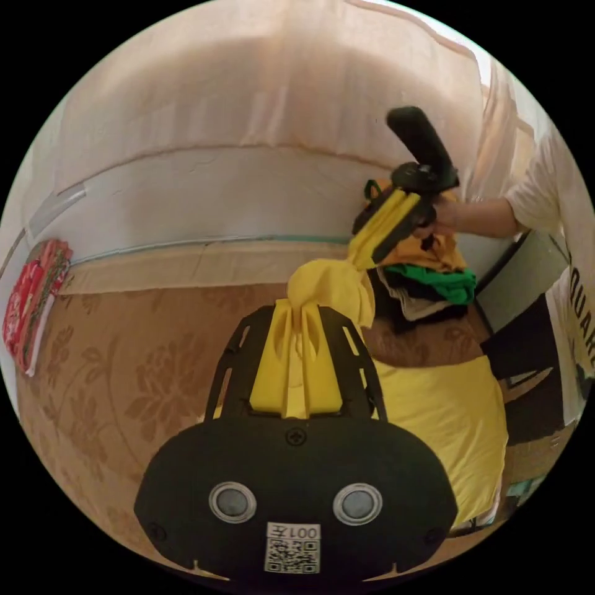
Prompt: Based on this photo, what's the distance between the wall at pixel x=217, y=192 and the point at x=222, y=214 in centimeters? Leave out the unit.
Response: 7.0

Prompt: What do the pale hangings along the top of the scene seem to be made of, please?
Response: They seem to be made of a thin, light fabric.

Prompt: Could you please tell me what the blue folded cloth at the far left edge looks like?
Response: The folded cloth at the far left edge is actually mainly red, with some patterning, rather than blue.

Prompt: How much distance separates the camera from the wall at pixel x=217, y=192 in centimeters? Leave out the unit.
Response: 40.7

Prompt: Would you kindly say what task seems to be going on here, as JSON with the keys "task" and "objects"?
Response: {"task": "handling and folding or stacking cloth items with grippers", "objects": ["yellow cloth", "pile of folded fabrics"]}

